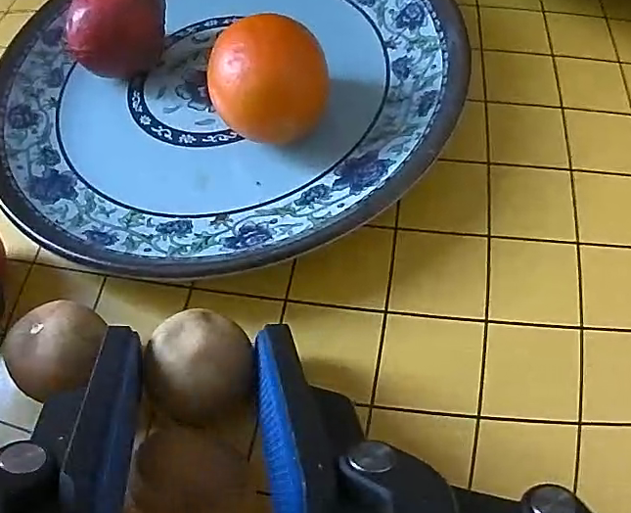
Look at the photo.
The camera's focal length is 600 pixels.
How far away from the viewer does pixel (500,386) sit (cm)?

Pixel (500,386) sits about 12.7 cm away.

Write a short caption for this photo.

A gripper closes around a round brown fruit in front of a patterned plate of fruit.

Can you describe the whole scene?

A black gripper with blue pads reaches over a yellow surface marked with a dark grid, with a round brown fruit between its jaws. More brown fruits are close by. Behind them, a floral plate with a dark rim holds an orange fruit and a dark red one.

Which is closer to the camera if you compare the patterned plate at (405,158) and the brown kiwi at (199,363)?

It looks like the brown kiwi is nearer.

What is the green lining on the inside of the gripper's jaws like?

The lining is blue, not green, and looks ridged.

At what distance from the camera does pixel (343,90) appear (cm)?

It's roughly 16.7 cm from the lens.

